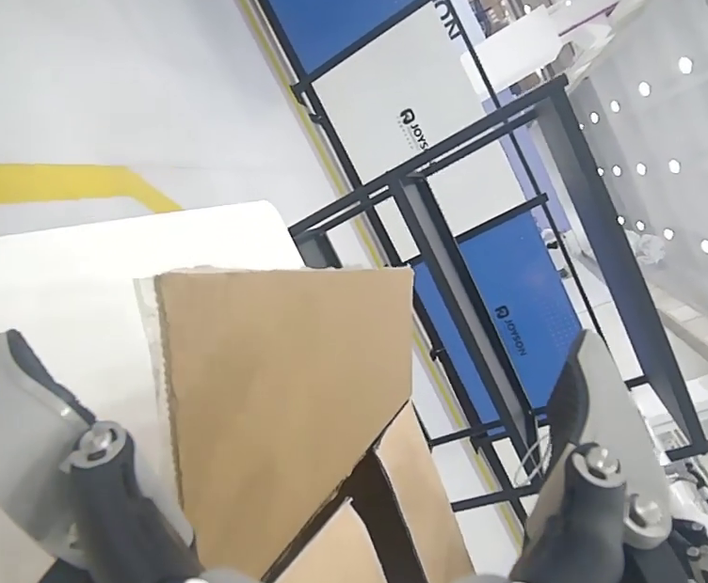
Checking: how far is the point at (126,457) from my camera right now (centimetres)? About 7.6cm.
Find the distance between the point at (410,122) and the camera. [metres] About 2.960m.
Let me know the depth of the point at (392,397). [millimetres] About 312mm.
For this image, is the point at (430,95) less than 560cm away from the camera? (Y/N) Y.
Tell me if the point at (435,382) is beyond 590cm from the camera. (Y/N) N.
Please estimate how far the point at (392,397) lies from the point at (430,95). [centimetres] About 293.1cm.
